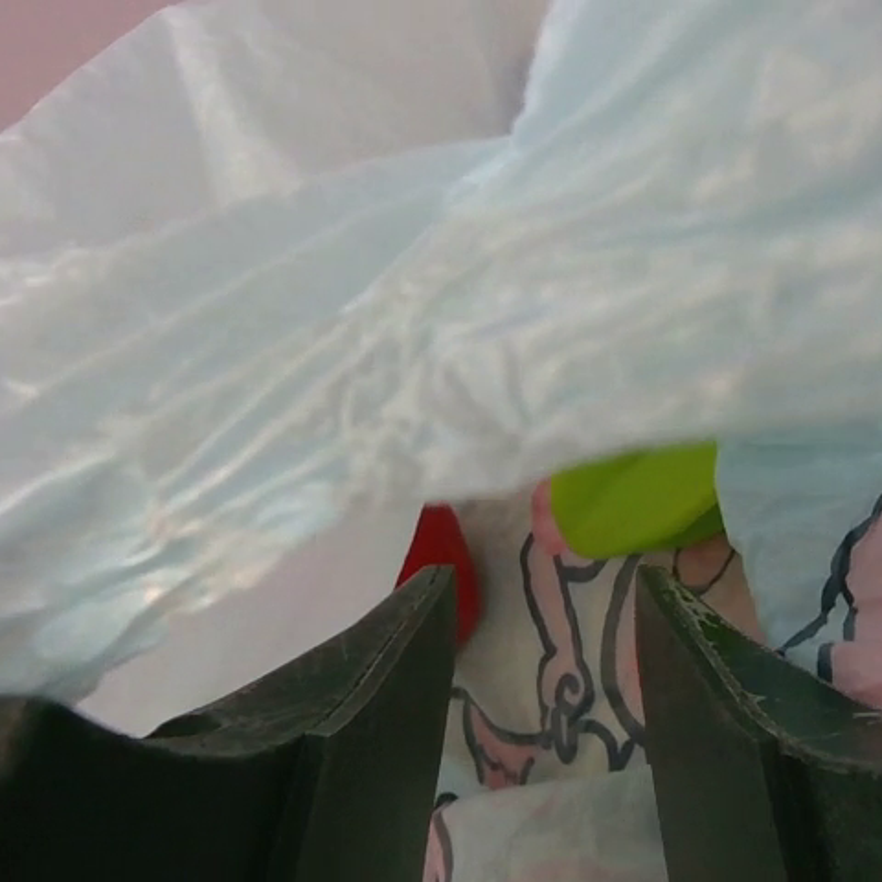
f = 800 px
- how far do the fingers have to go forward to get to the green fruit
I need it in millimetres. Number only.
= 36
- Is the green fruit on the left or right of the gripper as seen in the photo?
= right
